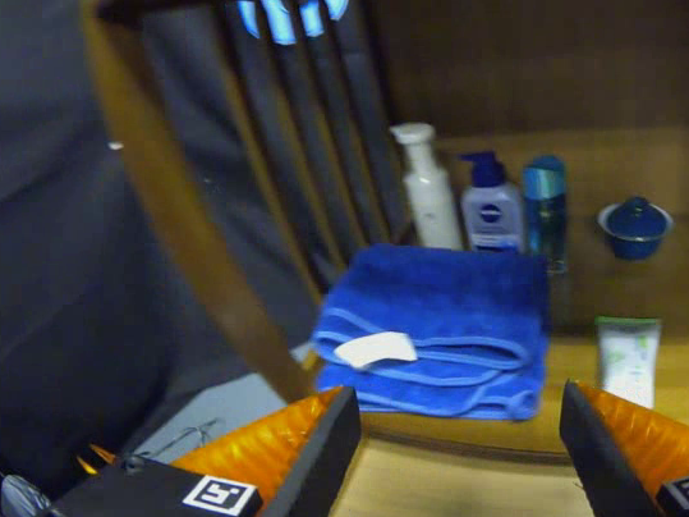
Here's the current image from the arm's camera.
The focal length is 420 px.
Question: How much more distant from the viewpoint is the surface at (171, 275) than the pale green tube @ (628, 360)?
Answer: approx. 99.4 cm

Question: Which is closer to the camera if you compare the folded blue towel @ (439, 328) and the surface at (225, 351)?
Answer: the folded blue towel @ (439, 328)

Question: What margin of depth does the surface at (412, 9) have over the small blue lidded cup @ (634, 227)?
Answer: approx. 6.3 cm

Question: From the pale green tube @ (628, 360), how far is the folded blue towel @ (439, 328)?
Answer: approx. 15.5 cm

